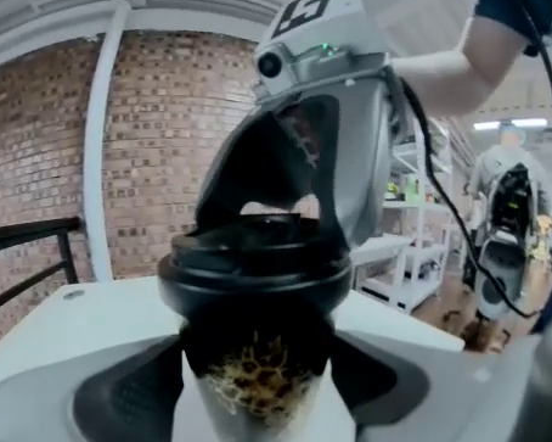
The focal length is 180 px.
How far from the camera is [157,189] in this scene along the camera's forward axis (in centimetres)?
97.7

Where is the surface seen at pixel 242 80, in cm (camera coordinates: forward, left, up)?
(119.8, 21.2, 104.9)

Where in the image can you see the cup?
(262,404)

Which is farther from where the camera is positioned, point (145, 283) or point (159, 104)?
point (159, 104)

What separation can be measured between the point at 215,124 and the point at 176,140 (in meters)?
0.280

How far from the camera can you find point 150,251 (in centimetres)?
96.3

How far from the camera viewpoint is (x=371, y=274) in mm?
2153

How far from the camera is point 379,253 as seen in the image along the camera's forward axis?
1030mm

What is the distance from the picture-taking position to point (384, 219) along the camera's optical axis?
2.099 m

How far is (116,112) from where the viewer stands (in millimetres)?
812

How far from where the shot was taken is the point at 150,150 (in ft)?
3.090

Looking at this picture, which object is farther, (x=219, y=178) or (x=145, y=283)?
(x=145, y=283)

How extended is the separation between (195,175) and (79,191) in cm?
74.9

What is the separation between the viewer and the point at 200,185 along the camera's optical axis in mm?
1104

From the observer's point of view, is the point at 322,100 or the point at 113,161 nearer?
the point at 322,100

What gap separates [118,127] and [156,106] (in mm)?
270

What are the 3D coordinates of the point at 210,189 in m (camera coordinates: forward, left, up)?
(0.125, 0.046, 0.023)

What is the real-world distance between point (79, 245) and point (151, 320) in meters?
1.077
